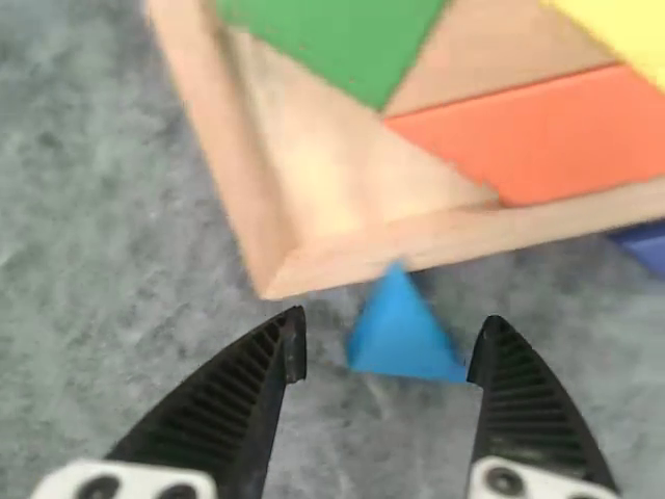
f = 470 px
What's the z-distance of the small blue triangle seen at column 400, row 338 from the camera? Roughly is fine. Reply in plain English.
The camera's distance to the small blue triangle seen at column 400, row 338 comes out to 124 millimetres.

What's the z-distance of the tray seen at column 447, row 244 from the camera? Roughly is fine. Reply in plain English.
The camera's distance to the tray seen at column 447, row 244 comes out to 114 millimetres.

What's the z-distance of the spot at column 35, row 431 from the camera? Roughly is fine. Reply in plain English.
The camera's distance to the spot at column 35, row 431 comes out to 146 millimetres.

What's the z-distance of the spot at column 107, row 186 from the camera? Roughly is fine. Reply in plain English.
The camera's distance to the spot at column 107, row 186 comes out to 115 millimetres.

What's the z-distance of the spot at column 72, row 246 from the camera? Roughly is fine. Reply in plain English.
The camera's distance to the spot at column 72, row 246 comes out to 121 millimetres.

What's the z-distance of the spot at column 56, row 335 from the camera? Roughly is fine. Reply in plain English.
The camera's distance to the spot at column 56, row 335 comes out to 133 millimetres.

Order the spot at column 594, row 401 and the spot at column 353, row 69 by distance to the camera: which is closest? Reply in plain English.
Of the spot at column 594, row 401 and the spot at column 353, row 69, the shallower in depth is the spot at column 353, row 69.

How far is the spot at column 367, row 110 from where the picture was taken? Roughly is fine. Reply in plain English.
The spot at column 367, row 110 sits 108 millimetres from the camera.

